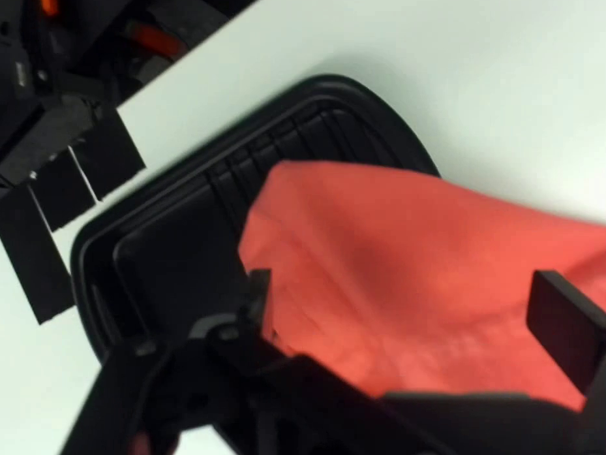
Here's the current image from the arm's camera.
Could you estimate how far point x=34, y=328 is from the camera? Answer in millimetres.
Approximately 388 mm.

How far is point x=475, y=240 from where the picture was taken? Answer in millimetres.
Approximately 248 mm.

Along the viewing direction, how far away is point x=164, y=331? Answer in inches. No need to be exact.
Approximately 14 in.

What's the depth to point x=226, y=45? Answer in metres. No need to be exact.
Approximately 0.31 m.

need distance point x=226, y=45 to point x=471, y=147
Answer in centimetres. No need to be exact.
Approximately 17 cm.

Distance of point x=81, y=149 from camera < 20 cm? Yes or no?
No.

